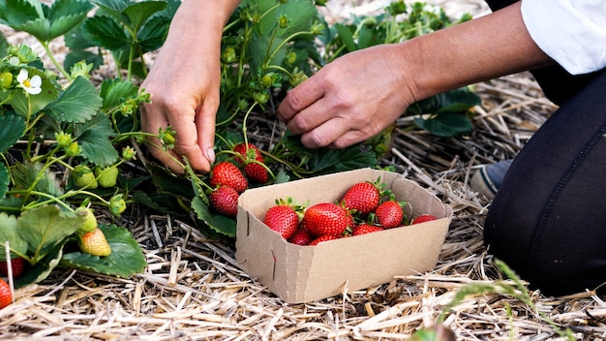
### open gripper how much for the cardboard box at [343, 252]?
~0.097 meters

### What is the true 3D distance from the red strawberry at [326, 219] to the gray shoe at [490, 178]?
~0.272 meters

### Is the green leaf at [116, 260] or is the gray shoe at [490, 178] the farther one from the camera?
the gray shoe

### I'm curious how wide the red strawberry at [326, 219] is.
~0.026 meters

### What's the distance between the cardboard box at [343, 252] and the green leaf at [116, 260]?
~0.179 meters

